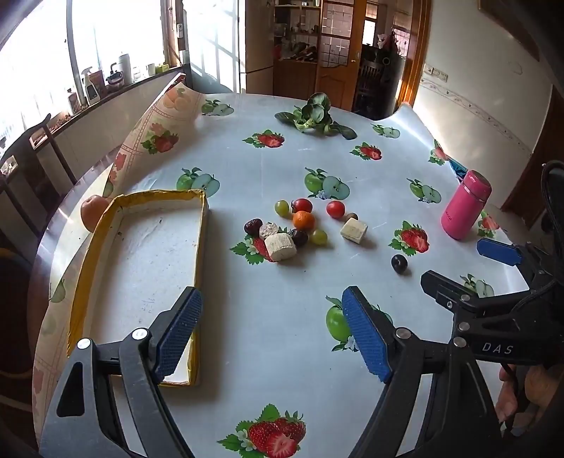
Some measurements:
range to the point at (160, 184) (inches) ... 16
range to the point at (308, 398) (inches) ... 7
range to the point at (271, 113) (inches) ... 21
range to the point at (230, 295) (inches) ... 11
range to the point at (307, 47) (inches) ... 62
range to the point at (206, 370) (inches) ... 8
